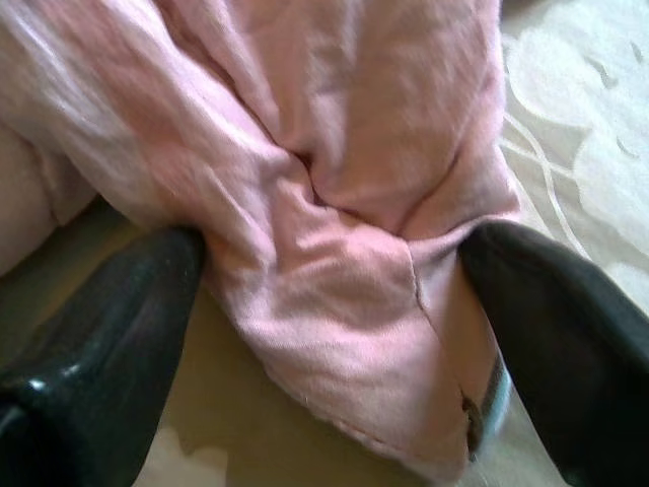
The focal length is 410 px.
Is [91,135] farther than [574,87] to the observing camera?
No

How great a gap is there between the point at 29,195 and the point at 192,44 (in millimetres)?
53

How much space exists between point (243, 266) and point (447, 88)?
56 millimetres

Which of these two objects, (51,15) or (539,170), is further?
(539,170)

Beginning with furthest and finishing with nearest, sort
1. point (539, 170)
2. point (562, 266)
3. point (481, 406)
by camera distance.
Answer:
point (539, 170), point (481, 406), point (562, 266)

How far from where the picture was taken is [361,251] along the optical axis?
0.287ft

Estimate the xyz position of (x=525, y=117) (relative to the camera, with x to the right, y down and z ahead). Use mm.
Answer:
(70, -41, 137)

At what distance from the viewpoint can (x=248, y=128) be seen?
0.284 ft

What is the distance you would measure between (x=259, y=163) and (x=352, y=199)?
0.072ft

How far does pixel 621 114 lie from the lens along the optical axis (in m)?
0.141

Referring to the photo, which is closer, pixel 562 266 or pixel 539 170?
pixel 562 266

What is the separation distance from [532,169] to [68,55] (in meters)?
0.128

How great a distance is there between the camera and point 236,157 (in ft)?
0.273

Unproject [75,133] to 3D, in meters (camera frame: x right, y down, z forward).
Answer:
(-0.047, -0.020, 0.078)

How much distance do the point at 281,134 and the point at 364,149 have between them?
18 mm

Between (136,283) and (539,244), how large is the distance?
0.244 ft

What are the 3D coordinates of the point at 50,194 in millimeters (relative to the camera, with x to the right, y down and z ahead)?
(-66, -11, 98)

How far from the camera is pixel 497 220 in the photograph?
9.3 centimetres

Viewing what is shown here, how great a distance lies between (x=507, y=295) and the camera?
83 millimetres

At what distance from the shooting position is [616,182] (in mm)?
132

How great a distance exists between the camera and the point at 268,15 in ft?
0.271

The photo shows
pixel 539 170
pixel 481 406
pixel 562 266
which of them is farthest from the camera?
pixel 539 170

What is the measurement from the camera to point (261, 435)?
9.8 cm
